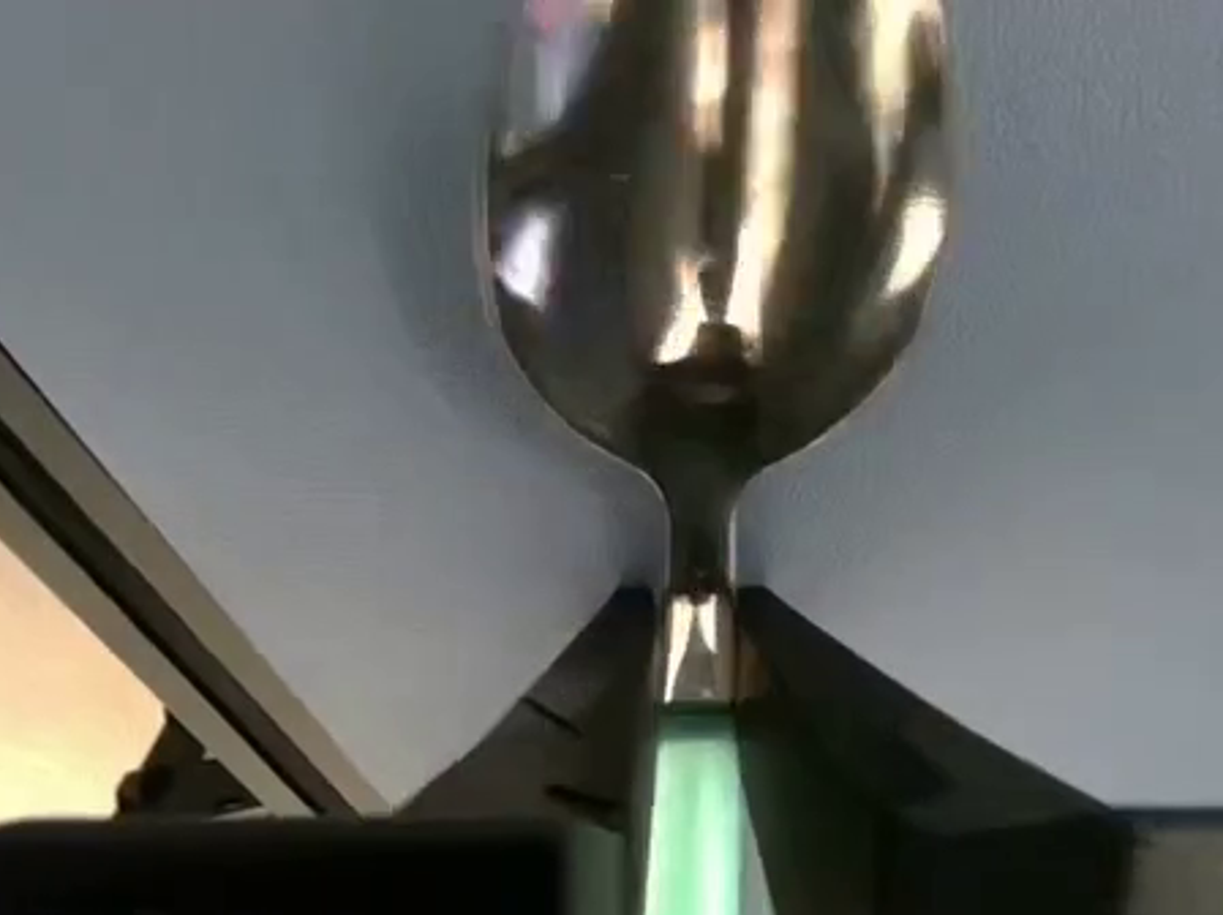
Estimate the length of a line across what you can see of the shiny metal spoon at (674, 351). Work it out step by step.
Real size ~ 3.5 cm
Edges: (513, 351), (900, 351)
Size in the image = 900 - 513 = 387 px
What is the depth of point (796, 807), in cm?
8.1
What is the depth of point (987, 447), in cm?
8.5
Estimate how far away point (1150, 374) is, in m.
0.080
